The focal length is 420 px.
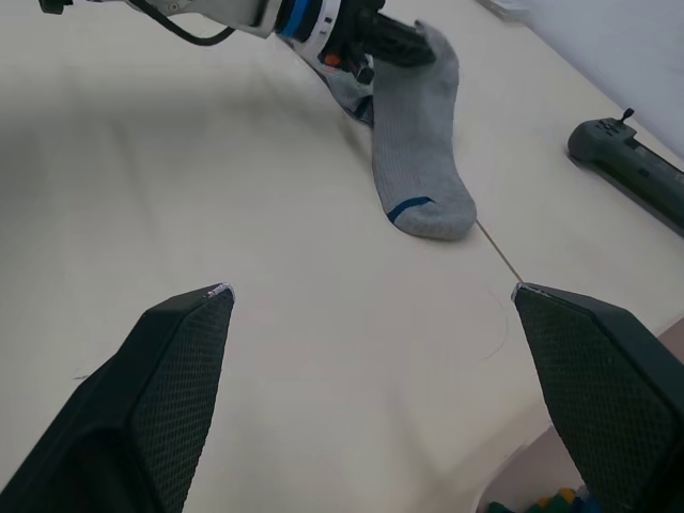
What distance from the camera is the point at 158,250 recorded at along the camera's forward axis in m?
0.252

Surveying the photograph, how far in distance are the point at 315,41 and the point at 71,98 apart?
0.185m

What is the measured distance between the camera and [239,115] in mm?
353

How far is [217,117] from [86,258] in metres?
0.163

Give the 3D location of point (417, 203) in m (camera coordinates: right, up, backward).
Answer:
(0.058, 0.040, -0.331)

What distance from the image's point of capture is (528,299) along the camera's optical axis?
0.319 ft

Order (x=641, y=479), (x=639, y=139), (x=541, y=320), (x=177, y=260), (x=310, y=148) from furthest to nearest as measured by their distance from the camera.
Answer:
(x=639, y=139) → (x=310, y=148) → (x=177, y=260) → (x=541, y=320) → (x=641, y=479)

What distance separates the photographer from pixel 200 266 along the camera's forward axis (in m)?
0.254

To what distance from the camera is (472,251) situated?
0.345 meters

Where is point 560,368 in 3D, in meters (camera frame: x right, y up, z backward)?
(0.043, -0.022, -0.083)

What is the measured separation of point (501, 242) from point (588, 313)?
1.005 feet

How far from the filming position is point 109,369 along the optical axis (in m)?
0.063

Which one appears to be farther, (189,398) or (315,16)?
(315,16)

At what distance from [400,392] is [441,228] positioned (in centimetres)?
13.9

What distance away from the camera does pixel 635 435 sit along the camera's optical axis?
0.062 metres

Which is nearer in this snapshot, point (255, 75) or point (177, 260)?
point (177, 260)

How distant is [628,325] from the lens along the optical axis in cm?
7.0

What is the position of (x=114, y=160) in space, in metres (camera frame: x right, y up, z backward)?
(-0.155, 0.064, -0.283)

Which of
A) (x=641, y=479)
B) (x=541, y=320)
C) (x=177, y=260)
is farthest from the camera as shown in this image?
(x=177, y=260)

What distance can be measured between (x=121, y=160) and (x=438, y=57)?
0.261 m

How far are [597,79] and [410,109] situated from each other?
1.670ft

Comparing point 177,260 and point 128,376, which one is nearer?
point 128,376

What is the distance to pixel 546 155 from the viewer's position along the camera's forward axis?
0.494m
